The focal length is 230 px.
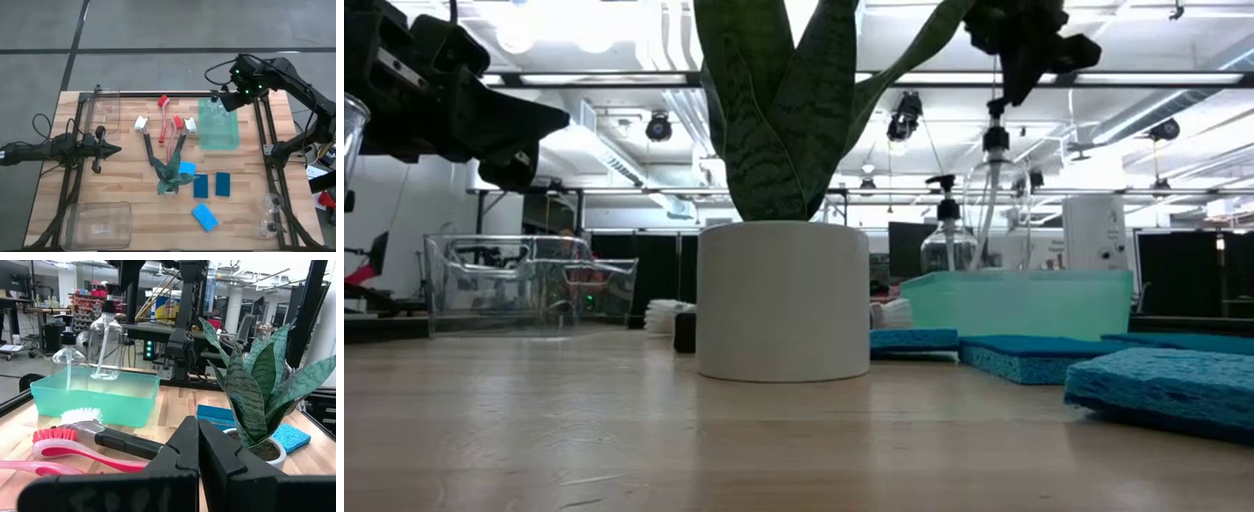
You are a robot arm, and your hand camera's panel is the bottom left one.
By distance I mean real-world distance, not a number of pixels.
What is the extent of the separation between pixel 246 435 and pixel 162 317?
0.847m

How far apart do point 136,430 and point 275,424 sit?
281 millimetres

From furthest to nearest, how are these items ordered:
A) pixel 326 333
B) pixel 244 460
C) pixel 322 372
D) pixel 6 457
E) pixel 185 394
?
pixel 326 333 > pixel 185 394 > pixel 6 457 > pixel 322 372 > pixel 244 460

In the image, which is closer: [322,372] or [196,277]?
[322,372]

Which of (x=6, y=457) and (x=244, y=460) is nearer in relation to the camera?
(x=244, y=460)

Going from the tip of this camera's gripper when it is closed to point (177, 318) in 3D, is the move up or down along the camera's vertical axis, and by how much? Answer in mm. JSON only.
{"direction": "up", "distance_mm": 229}

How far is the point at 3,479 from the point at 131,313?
85.3cm

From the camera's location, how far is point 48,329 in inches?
141.36

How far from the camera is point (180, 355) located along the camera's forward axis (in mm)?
731

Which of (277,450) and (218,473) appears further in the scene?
(277,450)

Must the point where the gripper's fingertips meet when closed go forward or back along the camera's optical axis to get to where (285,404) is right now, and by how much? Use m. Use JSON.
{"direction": "forward", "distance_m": 0.172}

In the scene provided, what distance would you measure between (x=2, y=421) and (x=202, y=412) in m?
0.423

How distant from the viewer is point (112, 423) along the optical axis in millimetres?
487

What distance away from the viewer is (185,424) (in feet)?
0.315

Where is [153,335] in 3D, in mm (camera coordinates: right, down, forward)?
(-56, -197, 900)

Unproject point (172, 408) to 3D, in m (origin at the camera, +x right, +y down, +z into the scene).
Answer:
(0.013, 0.058, 0.600)

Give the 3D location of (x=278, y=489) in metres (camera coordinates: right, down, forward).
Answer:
(0.018, 0.017, 0.037)

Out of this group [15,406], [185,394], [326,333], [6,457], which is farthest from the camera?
[326,333]

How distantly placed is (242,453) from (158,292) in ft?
3.531

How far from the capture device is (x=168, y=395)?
0.679m

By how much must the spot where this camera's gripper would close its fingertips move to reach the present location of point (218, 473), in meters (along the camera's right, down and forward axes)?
(0.000, 0.007, -0.041)

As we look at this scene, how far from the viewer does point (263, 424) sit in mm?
292

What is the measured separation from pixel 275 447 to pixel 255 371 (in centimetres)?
12.5

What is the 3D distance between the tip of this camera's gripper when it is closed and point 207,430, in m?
0.021

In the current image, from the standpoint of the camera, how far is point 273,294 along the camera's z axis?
4.008 metres

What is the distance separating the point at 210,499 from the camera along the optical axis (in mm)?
80

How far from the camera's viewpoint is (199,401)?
66.1cm
